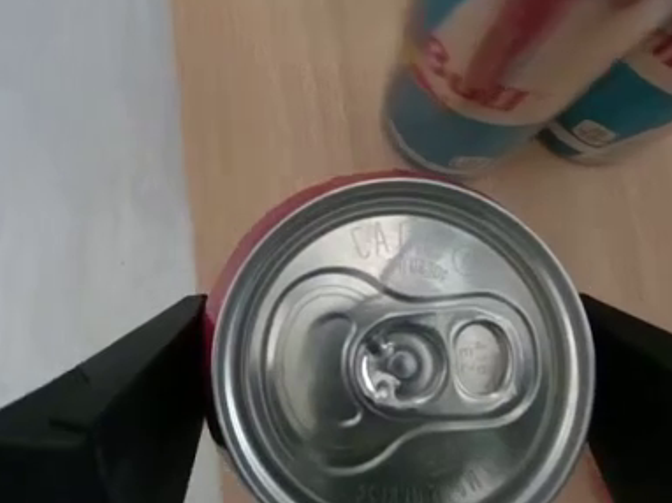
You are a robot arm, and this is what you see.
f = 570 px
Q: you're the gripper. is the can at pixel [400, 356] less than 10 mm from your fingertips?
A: Nope.
